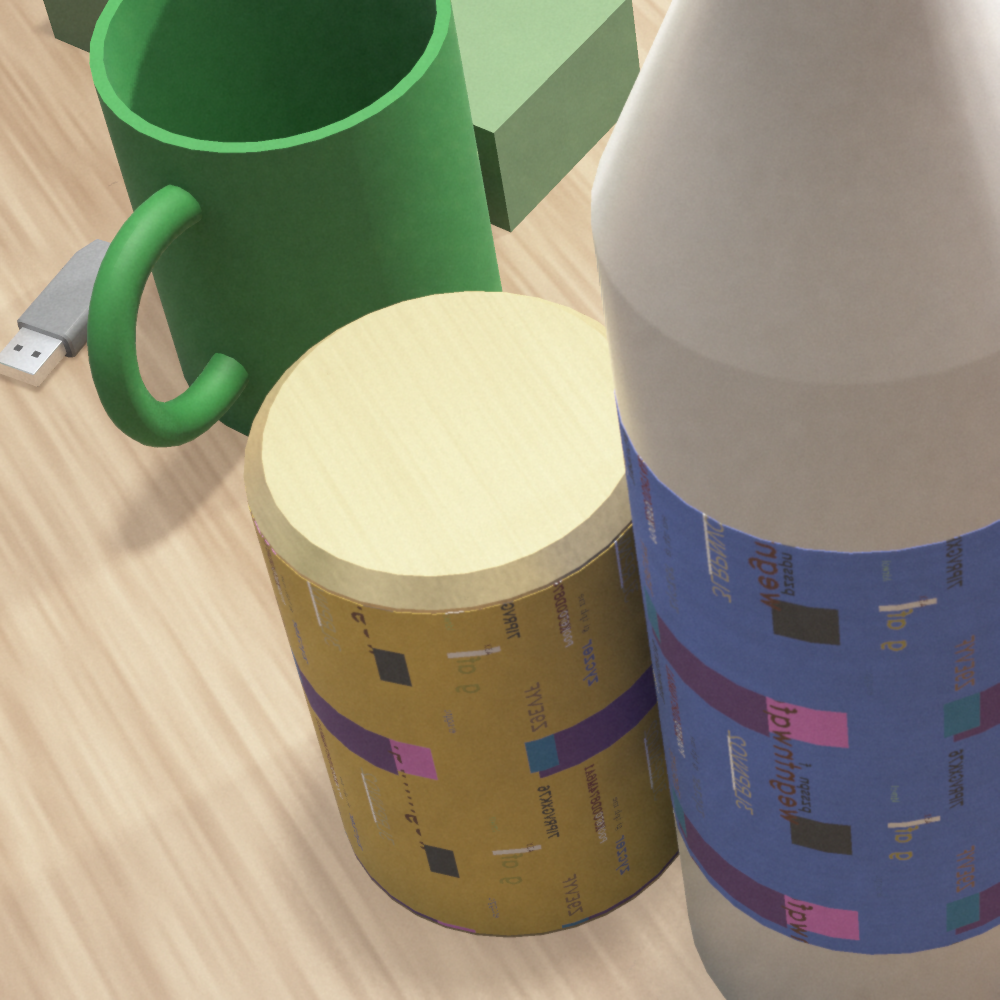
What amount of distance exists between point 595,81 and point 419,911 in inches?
9.00

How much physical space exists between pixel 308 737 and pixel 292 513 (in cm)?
11.7

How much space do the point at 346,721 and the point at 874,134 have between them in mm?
183

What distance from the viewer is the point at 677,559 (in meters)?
0.43

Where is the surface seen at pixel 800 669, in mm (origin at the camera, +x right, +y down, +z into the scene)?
(46, 26, 433)

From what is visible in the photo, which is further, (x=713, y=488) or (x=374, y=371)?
(x=374, y=371)

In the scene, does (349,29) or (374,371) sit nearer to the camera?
(374,371)

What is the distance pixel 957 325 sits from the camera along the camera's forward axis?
1.243 ft

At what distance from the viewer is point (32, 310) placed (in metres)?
0.67

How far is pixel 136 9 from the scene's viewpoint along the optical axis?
24.22 inches

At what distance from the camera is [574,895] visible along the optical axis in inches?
21.13

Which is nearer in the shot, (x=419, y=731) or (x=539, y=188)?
(x=419, y=731)

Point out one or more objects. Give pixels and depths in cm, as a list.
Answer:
- mug (276, 204): 58.3 cm

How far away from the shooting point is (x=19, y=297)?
685 mm

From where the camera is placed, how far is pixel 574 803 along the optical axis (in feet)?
1.69

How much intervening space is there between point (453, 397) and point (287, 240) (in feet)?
0.36

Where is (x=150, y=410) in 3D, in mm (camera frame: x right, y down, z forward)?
(-74, -19, 597)

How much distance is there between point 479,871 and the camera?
52.8 centimetres
